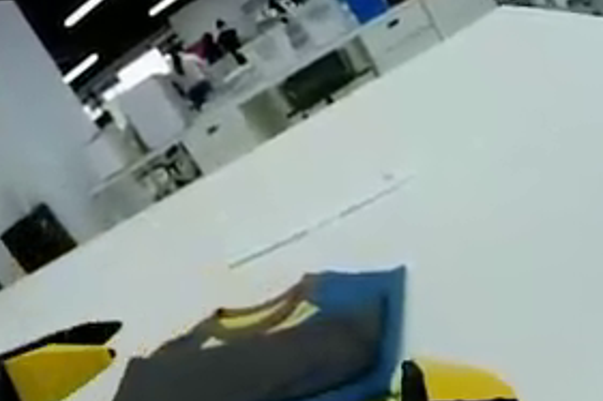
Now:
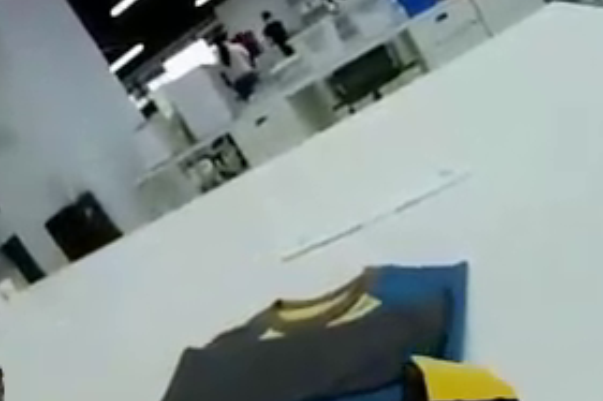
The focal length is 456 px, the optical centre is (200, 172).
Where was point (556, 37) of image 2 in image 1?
[508, 40]
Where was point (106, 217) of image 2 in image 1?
[60, 228]
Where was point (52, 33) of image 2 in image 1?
[6, 44]
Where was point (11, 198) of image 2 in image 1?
out of view
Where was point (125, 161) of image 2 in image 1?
[79, 172]
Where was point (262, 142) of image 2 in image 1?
[214, 151]
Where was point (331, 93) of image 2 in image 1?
[284, 100]
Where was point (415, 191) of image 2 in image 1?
[356, 198]
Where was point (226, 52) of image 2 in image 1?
[179, 62]
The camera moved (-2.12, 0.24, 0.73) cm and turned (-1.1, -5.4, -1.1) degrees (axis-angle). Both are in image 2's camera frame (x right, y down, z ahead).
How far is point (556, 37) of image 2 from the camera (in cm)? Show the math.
Match in image 1: (508, 40)
Lens distortion: too large to triangulate
Estimated depth: about 64.3 cm
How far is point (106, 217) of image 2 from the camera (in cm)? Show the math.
Match in image 1: (60, 228)
Lens distortion: small
With the camera's turn undone = (60, 228) rotated by (1.1, 5.4, 1.1) degrees = (105, 216)
Parallax in x = 105 - 106 = -1 px, too small to triangulate
Estimated depth: about 308.8 cm
